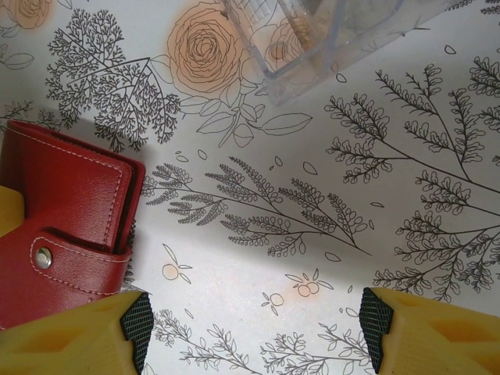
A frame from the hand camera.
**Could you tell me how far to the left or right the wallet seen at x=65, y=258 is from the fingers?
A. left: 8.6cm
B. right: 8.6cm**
A. left: 8.6cm

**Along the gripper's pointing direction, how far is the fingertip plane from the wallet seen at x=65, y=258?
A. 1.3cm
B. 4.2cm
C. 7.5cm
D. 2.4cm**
B. 4.2cm

